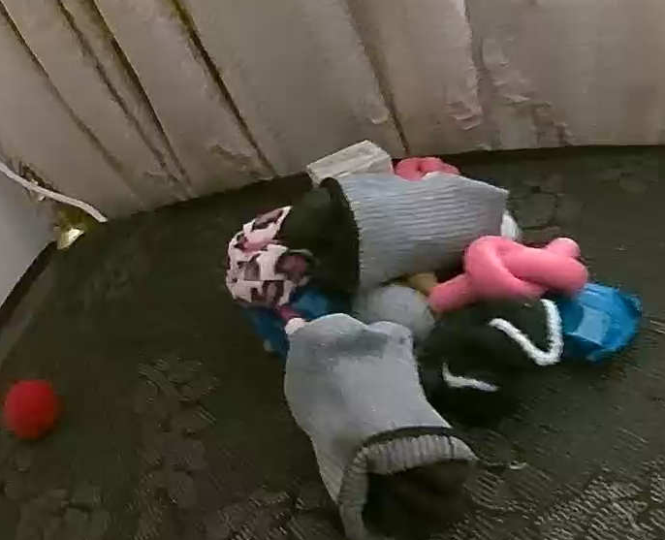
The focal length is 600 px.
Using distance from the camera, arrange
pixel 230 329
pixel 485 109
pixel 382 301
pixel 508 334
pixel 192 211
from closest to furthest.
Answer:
pixel 508 334, pixel 382 301, pixel 230 329, pixel 485 109, pixel 192 211

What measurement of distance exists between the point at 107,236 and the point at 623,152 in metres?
0.473

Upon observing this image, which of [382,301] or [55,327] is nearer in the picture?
[382,301]

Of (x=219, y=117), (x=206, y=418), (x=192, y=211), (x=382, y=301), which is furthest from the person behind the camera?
(x=192, y=211)

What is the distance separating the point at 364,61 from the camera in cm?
43.1

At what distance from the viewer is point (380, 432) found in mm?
217

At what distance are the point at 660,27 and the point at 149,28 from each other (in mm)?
367

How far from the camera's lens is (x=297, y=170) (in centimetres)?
52.5

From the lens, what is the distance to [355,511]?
0.218 meters

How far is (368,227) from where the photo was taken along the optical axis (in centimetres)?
27.4

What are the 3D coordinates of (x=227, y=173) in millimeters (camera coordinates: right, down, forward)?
(-98, -91, 539)

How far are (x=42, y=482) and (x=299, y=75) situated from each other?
13.34 inches

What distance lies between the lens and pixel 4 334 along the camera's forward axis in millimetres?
539

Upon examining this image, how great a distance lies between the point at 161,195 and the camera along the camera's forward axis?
57.0 centimetres

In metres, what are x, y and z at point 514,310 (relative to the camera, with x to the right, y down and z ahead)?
(0.077, 0.016, 0.245)

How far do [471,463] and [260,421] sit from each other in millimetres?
139

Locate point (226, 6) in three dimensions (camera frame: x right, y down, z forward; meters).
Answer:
(-0.089, -0.200, 0.413)

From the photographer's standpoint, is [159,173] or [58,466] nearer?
[58,466]

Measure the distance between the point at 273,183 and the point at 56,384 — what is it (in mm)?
245

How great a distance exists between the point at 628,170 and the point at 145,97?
1.279 feet

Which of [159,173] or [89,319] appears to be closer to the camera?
[89,319]

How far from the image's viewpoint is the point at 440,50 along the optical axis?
16.07 inches

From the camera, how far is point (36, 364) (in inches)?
18.27
